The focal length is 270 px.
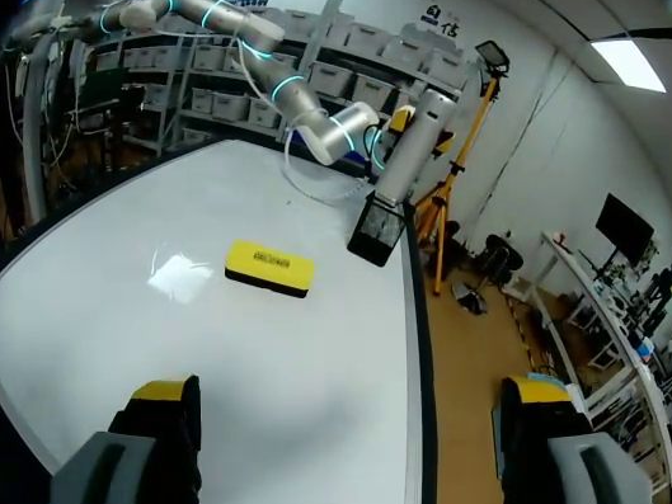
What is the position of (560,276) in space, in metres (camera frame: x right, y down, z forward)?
(3.025, 0.285, 2.666)

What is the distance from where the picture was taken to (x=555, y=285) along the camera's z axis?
9.002 feet

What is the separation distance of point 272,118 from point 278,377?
217.7 cm

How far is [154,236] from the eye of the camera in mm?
326

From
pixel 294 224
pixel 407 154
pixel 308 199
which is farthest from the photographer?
pixel 308 199

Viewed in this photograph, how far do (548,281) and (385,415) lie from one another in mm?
3753

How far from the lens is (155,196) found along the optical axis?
1.327ft

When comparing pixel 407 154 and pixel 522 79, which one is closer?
pixel 407 154

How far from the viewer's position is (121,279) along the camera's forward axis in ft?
0.809

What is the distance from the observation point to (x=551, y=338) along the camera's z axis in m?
1.792

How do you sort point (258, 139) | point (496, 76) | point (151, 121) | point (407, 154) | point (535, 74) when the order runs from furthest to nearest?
point (151, 121)
point (535, 74)
point (496, 76)
point (258, 139)
point (407, 154)

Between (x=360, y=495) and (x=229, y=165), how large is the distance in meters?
0.670

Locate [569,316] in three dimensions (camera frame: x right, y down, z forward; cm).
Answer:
(236.5, 62.8, 188.5)

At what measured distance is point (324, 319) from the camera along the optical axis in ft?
1.027

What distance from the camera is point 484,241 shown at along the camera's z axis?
266.4 centimetres

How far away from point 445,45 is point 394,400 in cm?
260.0

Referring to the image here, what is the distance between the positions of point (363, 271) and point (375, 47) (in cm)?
200.1

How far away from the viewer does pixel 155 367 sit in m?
0.190

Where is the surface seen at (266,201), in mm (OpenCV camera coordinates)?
(-137, -100, 508)

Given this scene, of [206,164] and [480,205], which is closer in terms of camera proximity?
[206,164]

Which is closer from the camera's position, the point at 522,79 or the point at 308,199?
the point at 308,199

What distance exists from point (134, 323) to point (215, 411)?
129 millimetres

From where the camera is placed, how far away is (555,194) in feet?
7.180
